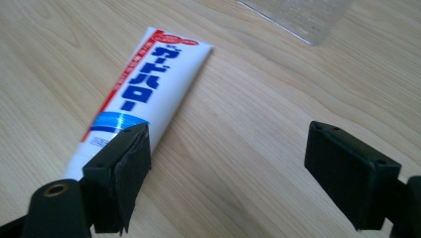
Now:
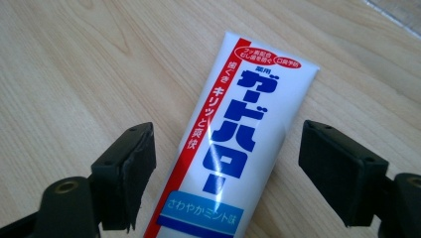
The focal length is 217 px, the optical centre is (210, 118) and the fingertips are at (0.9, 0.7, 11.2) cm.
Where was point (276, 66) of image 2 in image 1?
[180, 44]
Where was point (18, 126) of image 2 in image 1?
out of view
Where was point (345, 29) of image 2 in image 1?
[233, 23]
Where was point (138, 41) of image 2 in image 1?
[86, 38]
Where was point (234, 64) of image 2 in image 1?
[150, 44]
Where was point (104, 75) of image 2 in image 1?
[59, 62]
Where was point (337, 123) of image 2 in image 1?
[227, 80]
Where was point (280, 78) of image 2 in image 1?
[182, 51]
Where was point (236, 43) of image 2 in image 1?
[154, 32]
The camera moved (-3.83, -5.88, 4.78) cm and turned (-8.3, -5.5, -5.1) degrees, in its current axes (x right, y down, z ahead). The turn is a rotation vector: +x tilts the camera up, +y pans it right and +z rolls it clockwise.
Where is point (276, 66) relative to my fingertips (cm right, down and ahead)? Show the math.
Same point in image 1: (180, 44)
Lens distortion: small
With the camera's turn undone = (180, 44) rotated by (8.3, 5.5, 5.1) degrees = (208, 6)
Parallax in x = 208 − 276 = -68 px
Pixels from centre = 208 − 210 = -2 px
Depth = (focal length × move right − pixels from centre × move ahead) ÷ parallax = (217 × (-3.83) − (-2) × 4.78) ÷ (-68) = (-831.11 − (-9.56)) ÷ (-68) = -821.55 ÷ (-68) = 12.1 cm
Right of the camera = (x − centre x) × depth ÷ focal length = (276 − 210) × 12.1 ÷ 217 = 3.7 cm
Down from the camera = (y − centre y) × depth ÷ focal length = (66 − 118) × 12.1 ÷ 217 = -2.9 cm
Offset = (right, down, depth) − fingertips = (3.7, -2.9, 12.1) − (0.9, 0.7, 11.2) = (2.8, -3.6, 0.9) cm
Is that point where the fingertips would close? no
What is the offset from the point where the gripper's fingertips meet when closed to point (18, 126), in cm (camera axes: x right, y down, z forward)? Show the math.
Same point in image 1: out of view, so can't triangulate
Depth ≈ 13.2 cm
Right of the camera = (x − centre x) × depth ÷ focal length = (18 − 210) × 13.2 ÷ 217 = -11.7 cm
Down from the camera = (y − centre y) × depth ÷ focal length = (126 − 118) × 13.2 ÷ 217 = 0.5 cm
Offset = (right, down, depth) − fingertips = (-11.7, 0.5, 13.2) − (0.9, 0.7, 11.2) = (-12.6, -0.2, 2.0) cm
Is that point where the fingertips would close? no
